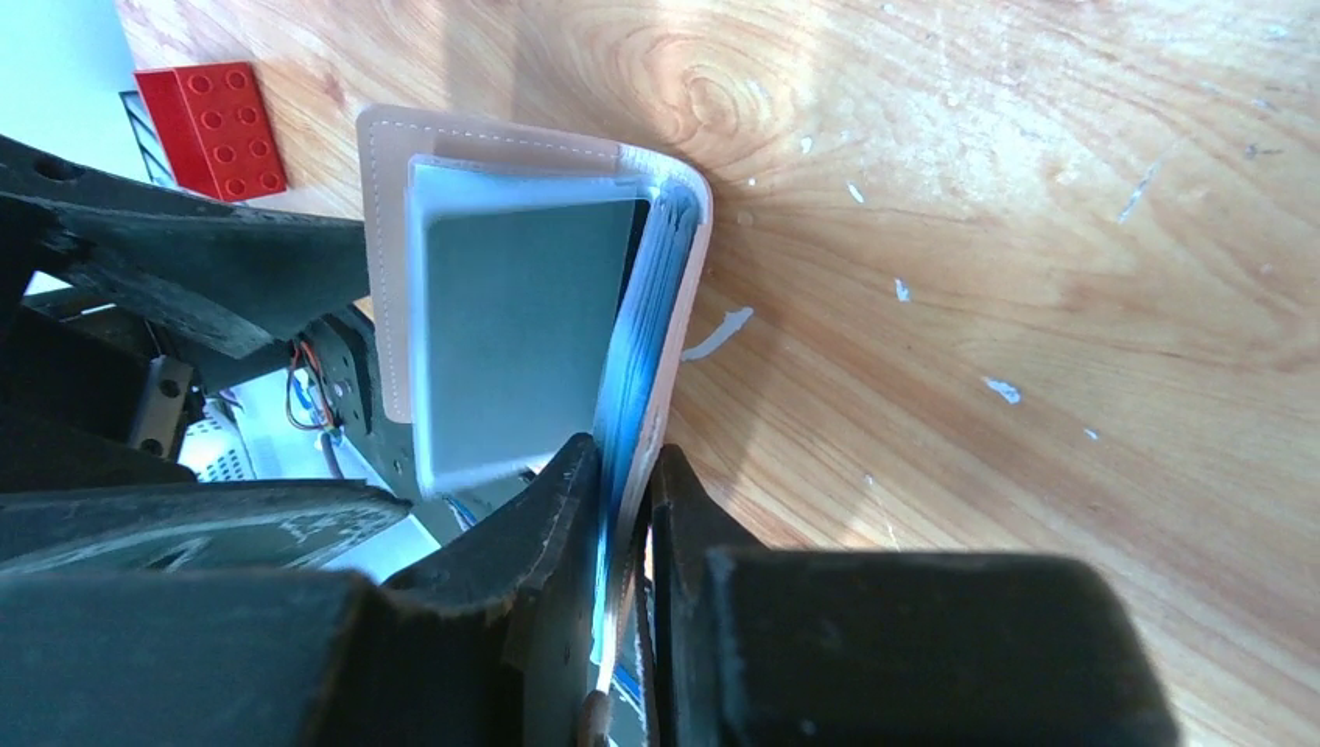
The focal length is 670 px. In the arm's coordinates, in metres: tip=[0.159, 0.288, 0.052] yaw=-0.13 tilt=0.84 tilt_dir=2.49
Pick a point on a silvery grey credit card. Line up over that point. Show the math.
Silvery grey credit card: pixel (514, 327)
Spot straight below the gripper: (735, 386)
Offset right in the picture ≈ -0.032 m
Offset up in the picture ≈ 0.022 m
Picture right, in the arm's axes = (cos(yaw), sin(yaw)) = (cos(-0.13), sin(-0.13)) = (0.992, -0.130)
Picture up, in the arm's axes = (-sin(yaw), cos(yaw)) = (0.130, 0.992)
Move = offset right × picture right + offset up × picture up = -0.032 × (0.992, -0.130) + 0.022 × (0.130, 0.992) = (-0.029, 0.026) m
Goal = tip + move = (0.159, 0.288) + (-0.029, 0.026) = (0.130, 0.314) m
Length of the move = √((-0.029)² + 0.026²) = 0.039 m
Lined up before moving (within 0.02 m)? 0.039 ≥ 0.02, so no
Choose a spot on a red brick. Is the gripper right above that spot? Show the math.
Red brick: pixel (210, 128)
Spot straight below the gripper: (735, 386)
Offset right in the picture ≈ -0.299 m
Offset up in the picture ≈ 0.041 m
Picture right, in the arm's axes = (cos(yaw), sin(yaw)) = (cos(-0.13), sin(-0.13)) = (0.992, -0.130)
Picture up, in the arm's axes = (-sin(yaw), cos(yaw)) = (0.130, 0.992)
Move = offset right × picture right + offset up × picture up = -0.299 × (0.992, -0.130) + 0.041 × (0.130, 0.992) = (-0.291, 0.080) m
Goal = tip + move = (0.159, 0.288) + (-0.291, 0.080) = (-0.132, 0.368) m
Length of the move = √((-0.291)² + 0.080²) = 0.302 m
Lined up (within 0.02 m)? 0.302 ≥ 0.02, so no
